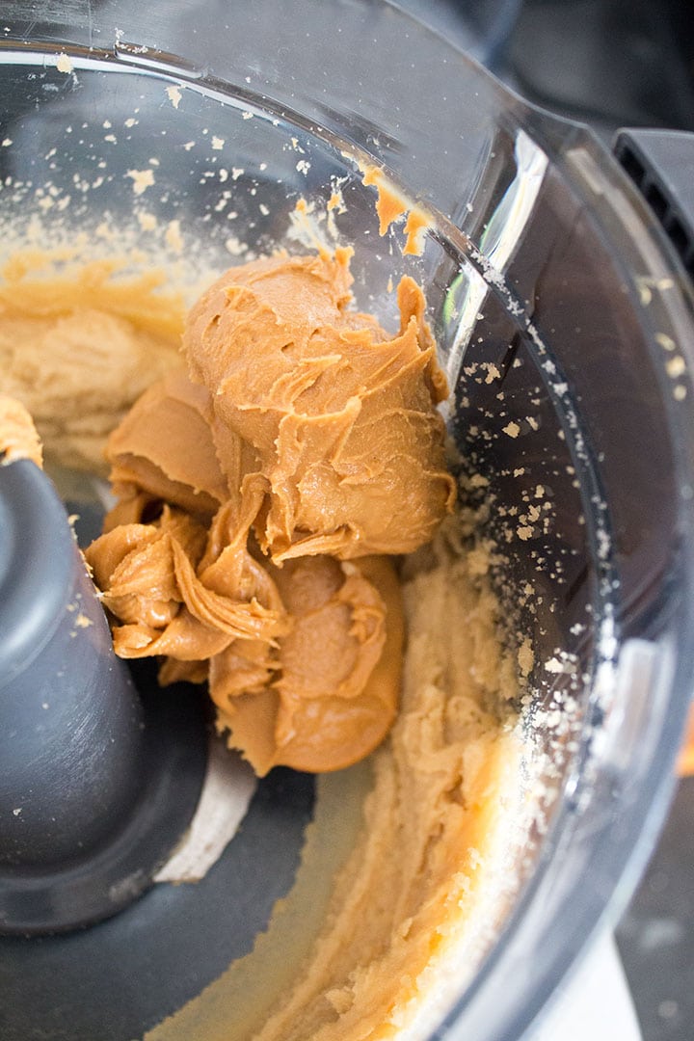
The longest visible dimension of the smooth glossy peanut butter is 10 centimetres.
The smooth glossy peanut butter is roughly 6 centimetres across.
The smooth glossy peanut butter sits 25 centimetres from the camera.
